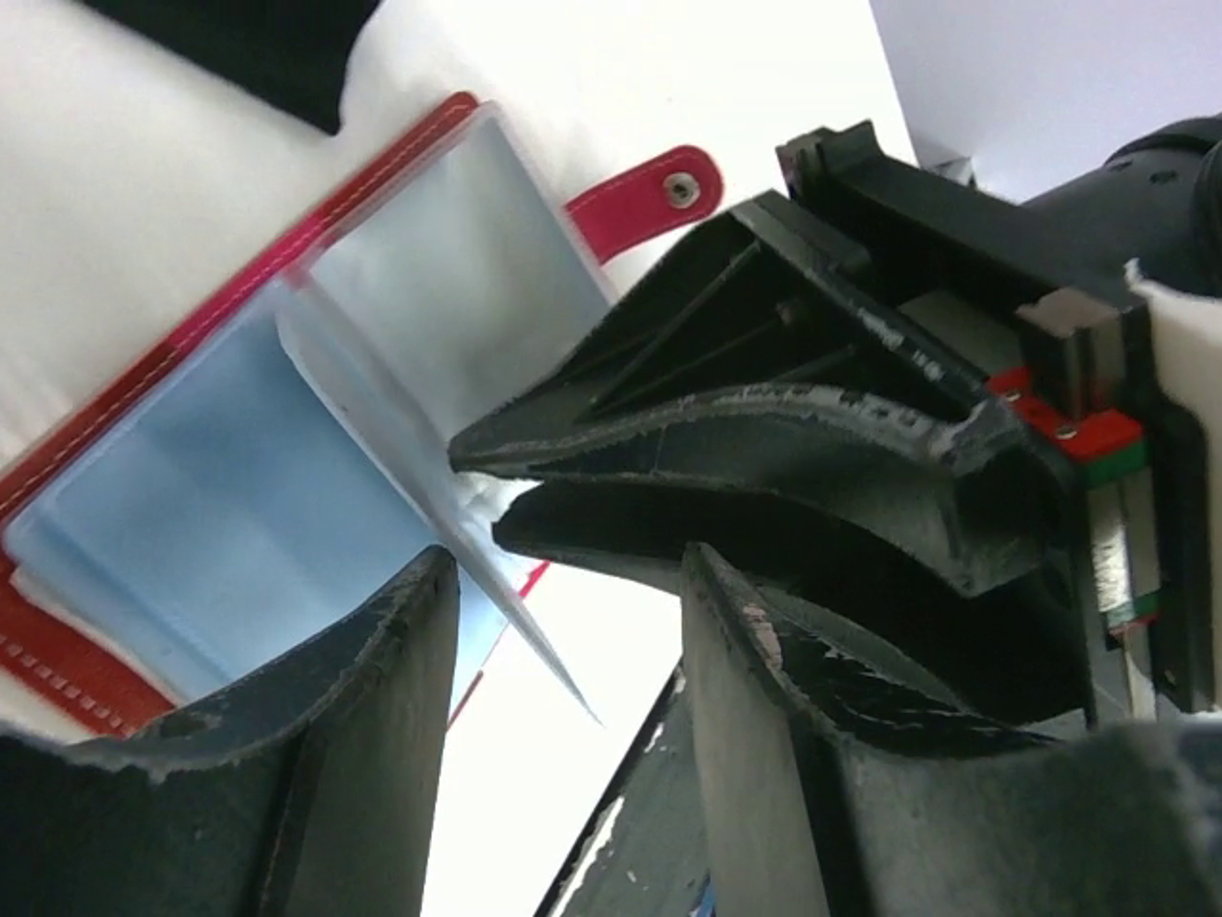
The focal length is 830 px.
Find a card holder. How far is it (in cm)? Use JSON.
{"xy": [203, 520], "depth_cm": 14.7}
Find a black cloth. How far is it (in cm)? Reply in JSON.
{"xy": [275, 46], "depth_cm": 16.8}
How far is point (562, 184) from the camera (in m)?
0.237
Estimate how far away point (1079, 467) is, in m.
0.087
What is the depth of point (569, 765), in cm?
22.8
